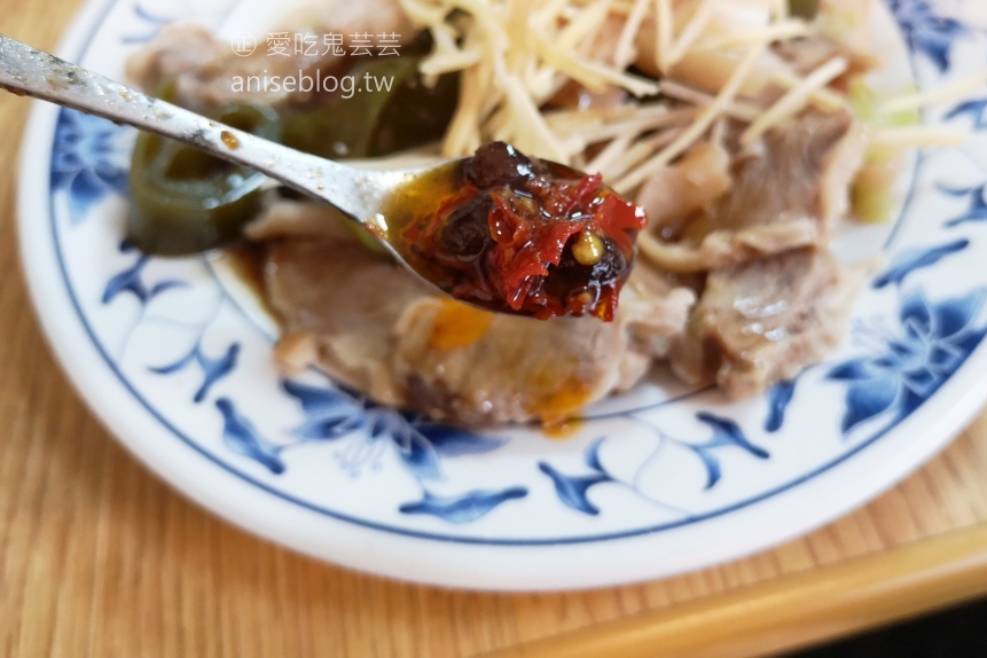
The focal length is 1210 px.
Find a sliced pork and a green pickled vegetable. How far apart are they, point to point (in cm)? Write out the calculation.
Sliced pork: pixel (456, 338), depth ≈ 22.7 cm
Green pickled vegetable: pixel (193, 188), depth ≈ 24.2 cm
Offset across the image ≈ 6.1 cm
Depth offset = 24.2 − 22.7 = 1.5 cm
Straight-line distance = √(offset across the image² + depth offset²) = √(6.1² + 1.5²) = 6.3 cm
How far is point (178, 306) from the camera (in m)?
0.231
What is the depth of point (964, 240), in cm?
23.0
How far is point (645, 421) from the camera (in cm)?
21.6
